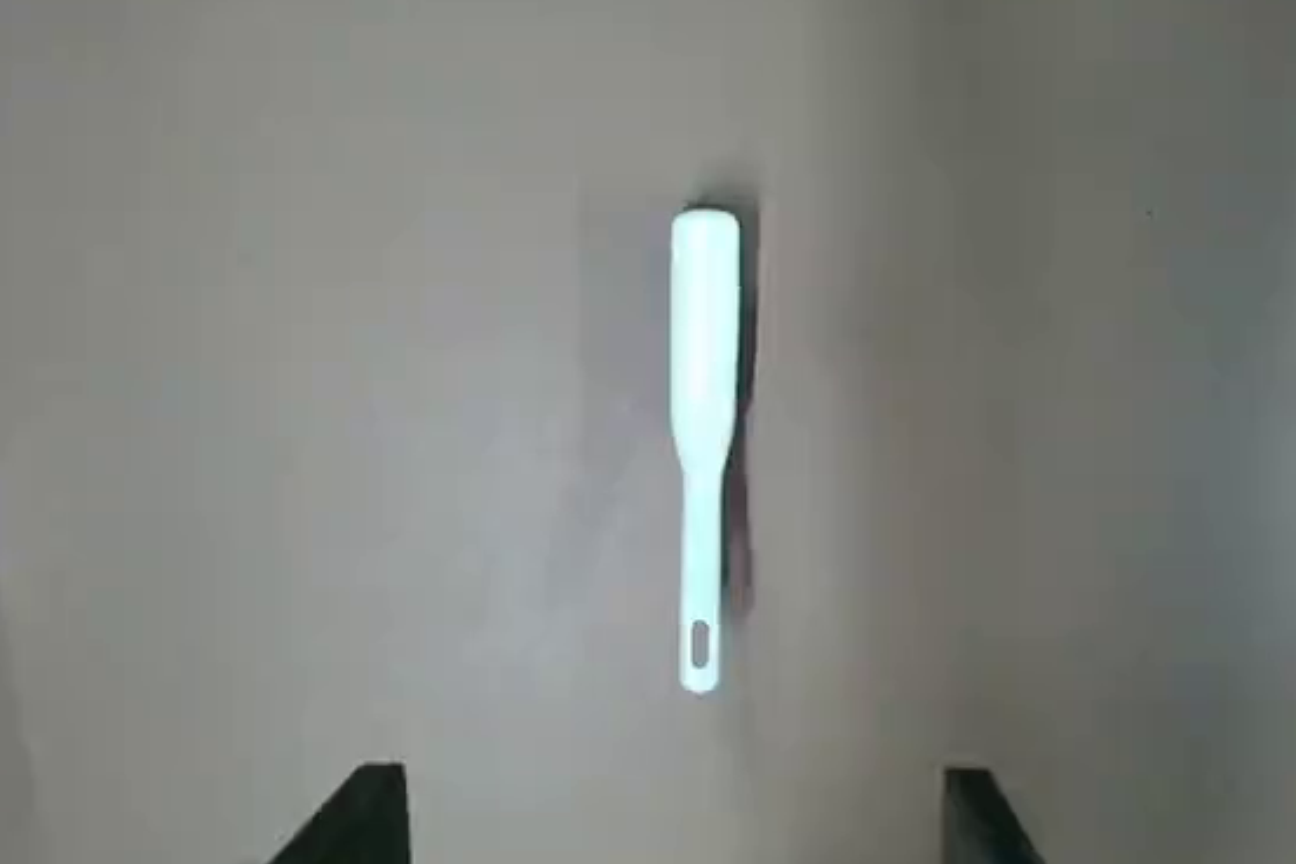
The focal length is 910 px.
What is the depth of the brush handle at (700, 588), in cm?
53.8
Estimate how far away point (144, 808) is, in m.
0.645
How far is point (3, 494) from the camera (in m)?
0.599
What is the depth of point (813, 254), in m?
0.563
